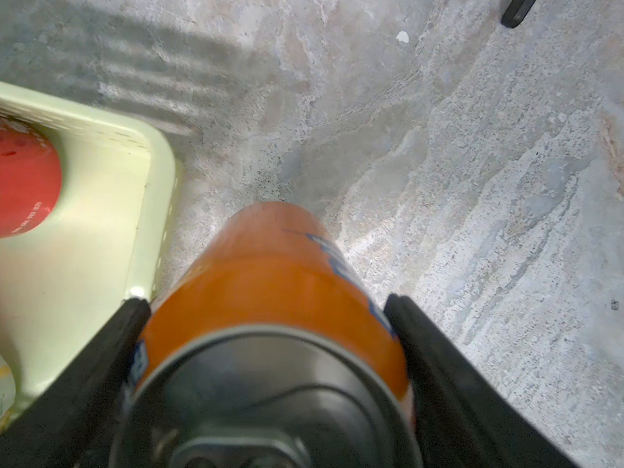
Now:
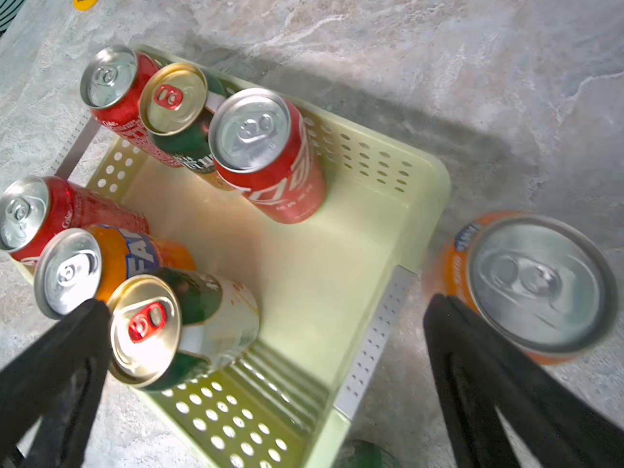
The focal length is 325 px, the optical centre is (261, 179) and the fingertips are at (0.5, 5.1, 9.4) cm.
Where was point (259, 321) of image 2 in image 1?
[14, 378]
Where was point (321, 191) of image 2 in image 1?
[52, 173]
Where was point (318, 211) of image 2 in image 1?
[60, 198]
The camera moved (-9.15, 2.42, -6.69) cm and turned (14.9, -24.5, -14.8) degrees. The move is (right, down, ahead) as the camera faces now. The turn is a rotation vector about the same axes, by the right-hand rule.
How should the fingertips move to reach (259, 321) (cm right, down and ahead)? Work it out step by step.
Match in image 1: (14, 378)
Lens distortion: small
Without the rotation = (14, 378) rotated by (-14.9, 24.5, 14.8) degrees = (119, 395)
Parallax in x = 119 - 259 = -140 px
Pixels from centre = 119 - 261 = -142 px
Depth = (focal length * move right - pixels from centre * move ahead) / parallax = (325 * (-9.15) - (-142) * (-6.69)) / (-140) = (-2973.75 - 949.98) / (-140) = -3923.73 / (-140) = 28.0 cm
Right of the camera ~ -0.2 cm
Down from the camera ~ 11.5 cm
From the fingertips = (right, down, depth) - fingertips = (-0.2, 11.5, 28.0) - (0.5, 5.1, 9.4) = (-0.7, 6.4, 18.6) cm
Between the fingers? no
